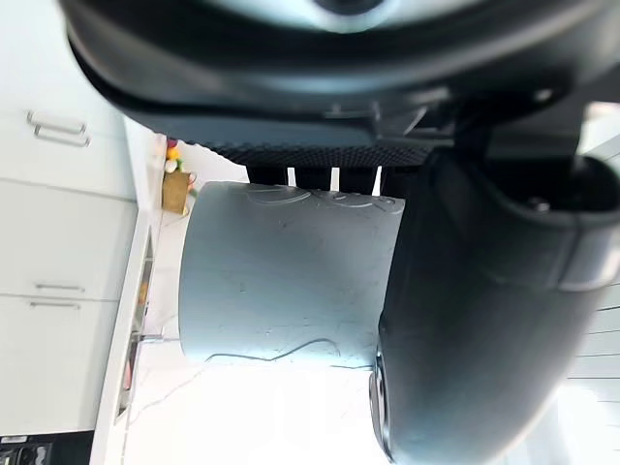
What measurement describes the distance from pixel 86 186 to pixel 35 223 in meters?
0.217

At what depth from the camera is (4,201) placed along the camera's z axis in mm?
1026

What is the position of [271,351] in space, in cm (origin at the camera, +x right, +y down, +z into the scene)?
(-1.5, 3.1, 8.6)

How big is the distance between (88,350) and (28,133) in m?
0.732

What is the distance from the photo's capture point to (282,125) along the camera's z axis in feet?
0.183

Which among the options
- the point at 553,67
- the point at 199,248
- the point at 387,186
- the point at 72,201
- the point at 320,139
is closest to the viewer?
the point at 553,67

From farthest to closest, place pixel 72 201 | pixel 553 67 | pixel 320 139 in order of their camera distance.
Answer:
pixel 72 201 > pixel 320 139 > pixel 553 67

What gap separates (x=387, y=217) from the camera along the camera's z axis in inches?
3.52

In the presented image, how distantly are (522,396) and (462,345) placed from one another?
0.016 meters

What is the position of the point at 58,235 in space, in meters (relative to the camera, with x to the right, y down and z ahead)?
(-0.985, -0.037, 1.074)

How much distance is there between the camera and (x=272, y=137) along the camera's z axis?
60mm

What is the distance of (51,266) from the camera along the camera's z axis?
1.035 metres

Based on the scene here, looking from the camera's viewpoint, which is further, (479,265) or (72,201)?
(72,201)

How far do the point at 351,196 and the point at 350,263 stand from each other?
0.077ft

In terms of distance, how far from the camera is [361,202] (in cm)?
9.4

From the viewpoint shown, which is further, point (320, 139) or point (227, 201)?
point (227, 201)

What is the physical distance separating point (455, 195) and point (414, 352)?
33 millimetres

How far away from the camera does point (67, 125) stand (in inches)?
34.38

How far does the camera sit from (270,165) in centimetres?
10.4

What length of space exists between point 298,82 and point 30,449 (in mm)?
1395

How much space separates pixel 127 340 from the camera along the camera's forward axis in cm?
107.1

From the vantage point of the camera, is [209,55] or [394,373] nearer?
[209,55]

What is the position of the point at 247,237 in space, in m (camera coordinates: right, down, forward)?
(-0.022, -0.002, 0.086)
